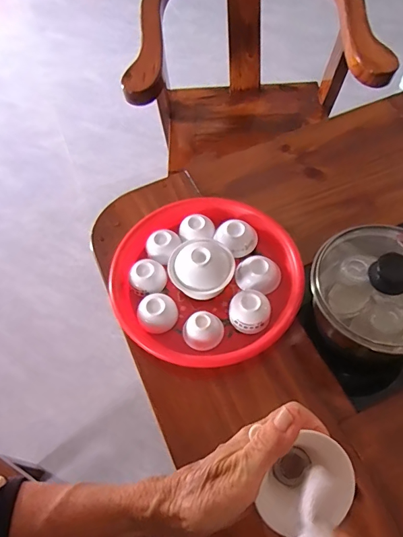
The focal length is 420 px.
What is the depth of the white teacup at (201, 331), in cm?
53.3
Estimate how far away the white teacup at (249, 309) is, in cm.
54.1
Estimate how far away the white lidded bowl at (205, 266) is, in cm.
55.6
